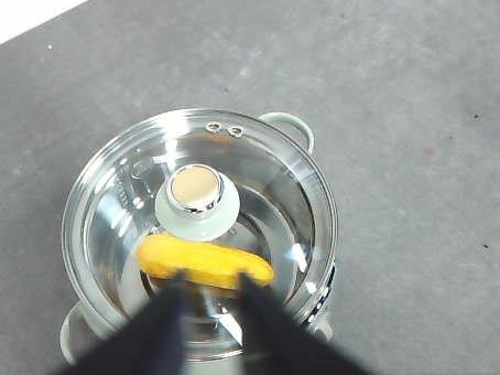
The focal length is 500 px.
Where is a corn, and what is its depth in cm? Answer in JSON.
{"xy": [214, 265], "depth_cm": 38.9}
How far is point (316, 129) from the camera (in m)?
0.655
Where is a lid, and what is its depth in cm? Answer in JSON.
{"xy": [267, 221], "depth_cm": 53.8}
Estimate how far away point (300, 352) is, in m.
0.086
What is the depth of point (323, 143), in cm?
64.2
